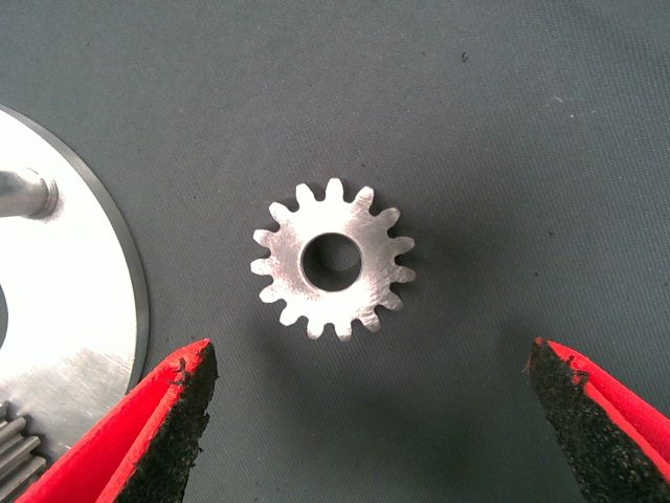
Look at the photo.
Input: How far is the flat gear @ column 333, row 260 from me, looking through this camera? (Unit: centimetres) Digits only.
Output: 12.7
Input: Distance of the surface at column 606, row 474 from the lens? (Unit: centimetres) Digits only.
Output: 6.9
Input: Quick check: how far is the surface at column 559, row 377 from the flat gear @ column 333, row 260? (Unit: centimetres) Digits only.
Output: 6.9
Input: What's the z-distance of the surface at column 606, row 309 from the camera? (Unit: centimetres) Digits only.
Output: 12.3
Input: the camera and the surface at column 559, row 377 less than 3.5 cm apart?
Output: No.
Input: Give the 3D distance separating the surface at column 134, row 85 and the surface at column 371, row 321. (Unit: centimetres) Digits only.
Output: 10.0
